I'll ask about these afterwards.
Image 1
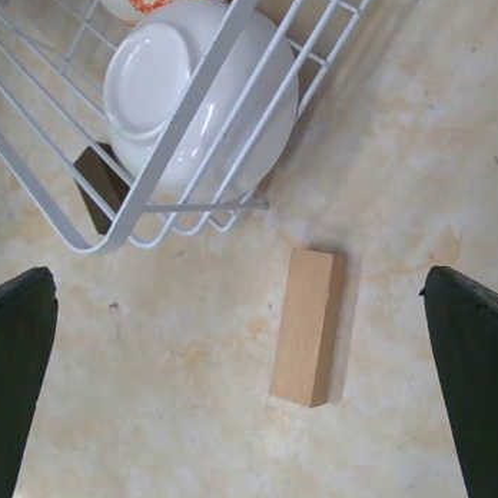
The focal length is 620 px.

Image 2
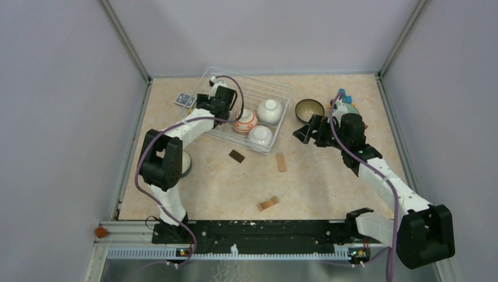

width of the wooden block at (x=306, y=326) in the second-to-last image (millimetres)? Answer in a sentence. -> It measures about 28 mm.
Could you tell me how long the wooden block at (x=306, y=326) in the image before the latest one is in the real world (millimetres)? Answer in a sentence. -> It comes to about 75 mm.
